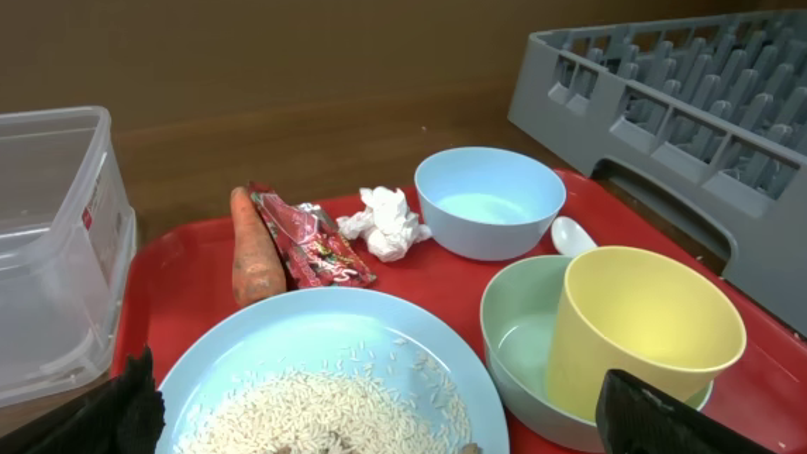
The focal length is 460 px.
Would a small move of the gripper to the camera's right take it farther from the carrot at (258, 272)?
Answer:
yes
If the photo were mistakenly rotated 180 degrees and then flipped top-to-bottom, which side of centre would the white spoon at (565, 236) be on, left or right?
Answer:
left
